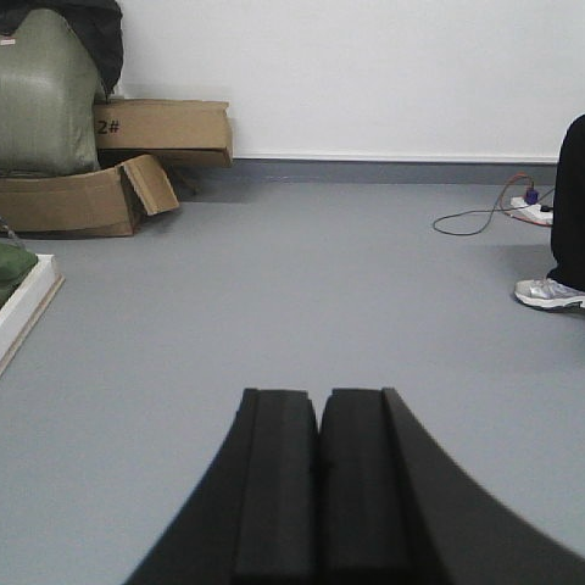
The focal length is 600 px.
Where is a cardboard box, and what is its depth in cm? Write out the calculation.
Position in the image: (185, 133)
Edges: (161, 162), (163, 100)
Size in the image = √((163 - 161)² + (162 - 100)²) = 62 px
Physical size ≈ 24.9 cm
Distance = focal length · physical size / size in the image = 600 · 24.9 / 62 = 241.0 cm
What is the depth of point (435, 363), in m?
1.613
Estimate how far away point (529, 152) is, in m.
2.666
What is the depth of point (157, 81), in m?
2.497
